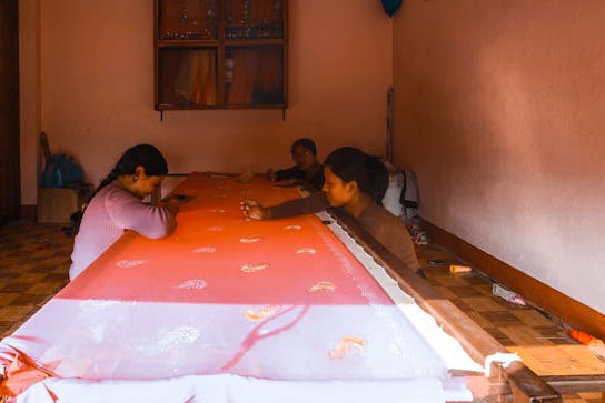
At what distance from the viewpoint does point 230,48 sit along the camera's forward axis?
253 inches

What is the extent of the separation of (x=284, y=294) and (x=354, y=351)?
1.12 ft

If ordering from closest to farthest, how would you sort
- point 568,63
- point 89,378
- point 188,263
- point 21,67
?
point 89,378 → point 188,263 → point 568,63 → point 21,67

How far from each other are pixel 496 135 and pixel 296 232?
2326 mm

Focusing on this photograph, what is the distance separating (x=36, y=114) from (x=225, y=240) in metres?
5.09

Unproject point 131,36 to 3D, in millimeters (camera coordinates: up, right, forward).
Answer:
(1747, -1803, 6519)

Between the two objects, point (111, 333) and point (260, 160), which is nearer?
point (111, 333)

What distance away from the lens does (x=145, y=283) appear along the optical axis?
149 centimetres

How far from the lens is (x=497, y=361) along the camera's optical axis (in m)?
0.99

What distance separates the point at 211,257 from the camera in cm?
180

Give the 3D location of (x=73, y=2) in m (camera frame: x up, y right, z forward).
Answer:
(2.08, -2.40, 6.49)

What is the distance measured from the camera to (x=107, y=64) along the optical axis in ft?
21.5

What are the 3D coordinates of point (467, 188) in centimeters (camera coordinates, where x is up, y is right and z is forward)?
(10, 124, 459)

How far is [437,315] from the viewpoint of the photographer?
125cm

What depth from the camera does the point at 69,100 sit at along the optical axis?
657 centimetres

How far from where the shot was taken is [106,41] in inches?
257

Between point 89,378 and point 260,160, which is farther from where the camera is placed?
point 260,160

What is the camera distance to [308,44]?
663 cm

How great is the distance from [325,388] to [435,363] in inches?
9.5

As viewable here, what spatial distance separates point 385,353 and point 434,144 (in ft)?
14.5

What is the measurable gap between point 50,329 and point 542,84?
307cm

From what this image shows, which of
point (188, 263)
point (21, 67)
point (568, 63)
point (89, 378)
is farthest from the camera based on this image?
point (21, 67)

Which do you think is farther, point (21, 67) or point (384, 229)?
point (21, 67)
